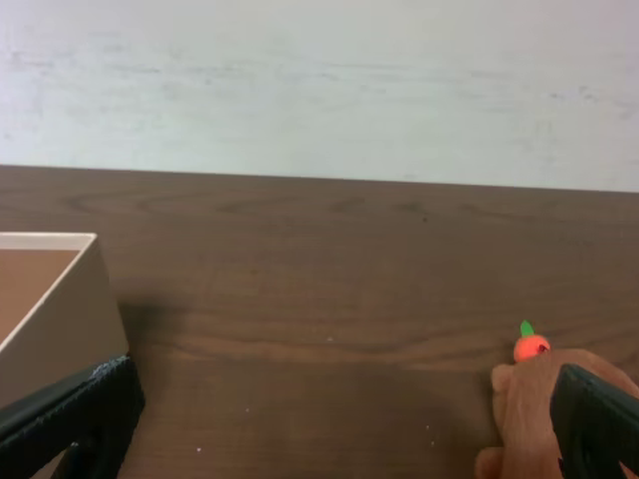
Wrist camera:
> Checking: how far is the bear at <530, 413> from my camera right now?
22.4 cm
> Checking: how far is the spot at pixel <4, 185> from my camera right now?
57.9 cm
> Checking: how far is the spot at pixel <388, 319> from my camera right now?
36.6 cm
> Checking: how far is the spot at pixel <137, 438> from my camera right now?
27.2 cm
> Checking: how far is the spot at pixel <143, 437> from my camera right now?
27.2 cm
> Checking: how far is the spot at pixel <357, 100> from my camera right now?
54.8 cm
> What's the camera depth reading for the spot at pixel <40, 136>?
59.7 cm
